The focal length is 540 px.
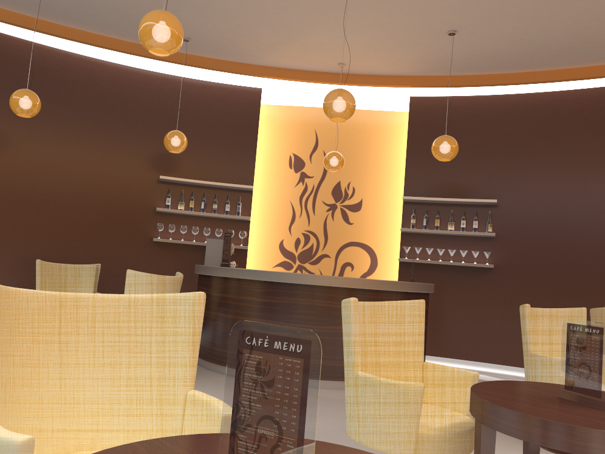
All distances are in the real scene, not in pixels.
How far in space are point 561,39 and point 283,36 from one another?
3249 millimetres

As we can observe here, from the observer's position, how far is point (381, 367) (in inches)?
116

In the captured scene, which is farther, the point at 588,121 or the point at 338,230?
the point at 338,230

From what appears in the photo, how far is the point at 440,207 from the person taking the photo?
7.65 metres

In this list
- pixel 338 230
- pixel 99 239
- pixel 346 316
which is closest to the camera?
pixel 346 316

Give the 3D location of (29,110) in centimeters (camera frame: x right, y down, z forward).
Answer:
(-282, -120, 555)

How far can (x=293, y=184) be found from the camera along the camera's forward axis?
870 centimetres

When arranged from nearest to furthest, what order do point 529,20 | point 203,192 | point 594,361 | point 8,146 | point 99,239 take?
point 594,361 → point 529,20 → point 8,146 → point 99,239 → point 203,192

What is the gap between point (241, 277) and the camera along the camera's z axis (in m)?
5.46

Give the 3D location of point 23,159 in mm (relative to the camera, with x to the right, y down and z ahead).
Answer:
(-3572, -863, 6872)

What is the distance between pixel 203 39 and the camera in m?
6.97

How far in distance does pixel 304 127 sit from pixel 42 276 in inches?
179

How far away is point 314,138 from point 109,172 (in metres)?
3.22

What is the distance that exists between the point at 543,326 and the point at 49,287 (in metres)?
5.23

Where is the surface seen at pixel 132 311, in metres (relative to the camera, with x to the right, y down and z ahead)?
(-0.61, 0.30, 1.94)

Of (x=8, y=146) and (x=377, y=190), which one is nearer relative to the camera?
(x=8, y=146)

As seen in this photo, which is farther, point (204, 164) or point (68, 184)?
point (204, 164)

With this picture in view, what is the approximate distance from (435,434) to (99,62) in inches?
269

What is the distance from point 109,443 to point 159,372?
0.92 ft

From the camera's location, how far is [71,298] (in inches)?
72.3

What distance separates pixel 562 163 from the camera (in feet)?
23.3

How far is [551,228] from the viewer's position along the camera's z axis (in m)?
7.08

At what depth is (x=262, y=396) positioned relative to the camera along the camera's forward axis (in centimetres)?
103
